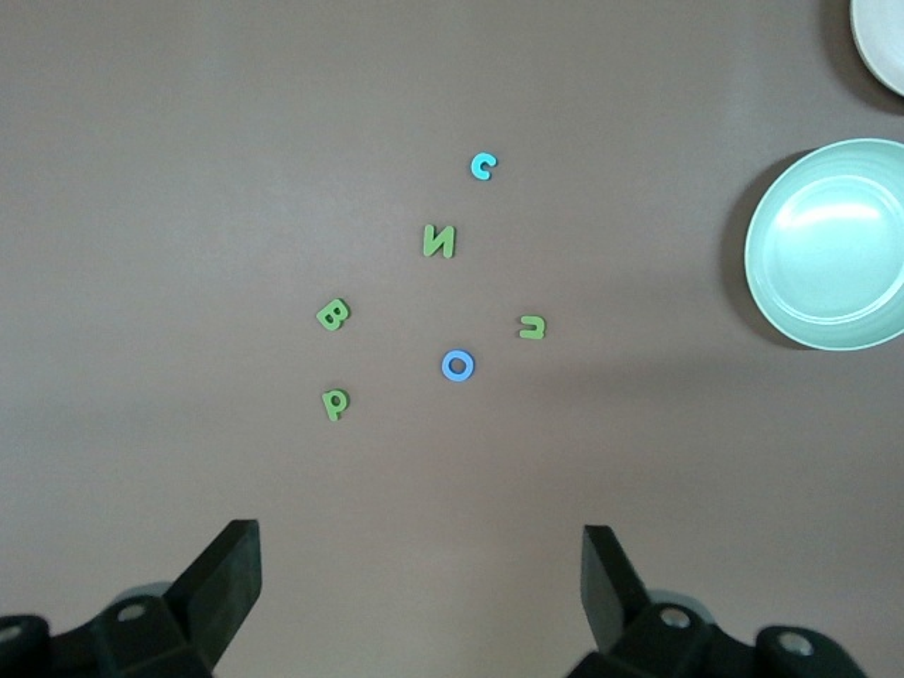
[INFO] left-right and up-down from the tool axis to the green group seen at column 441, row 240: left 1 centimeter; up 13 centimeters
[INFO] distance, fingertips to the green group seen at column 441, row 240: 42 centimeters
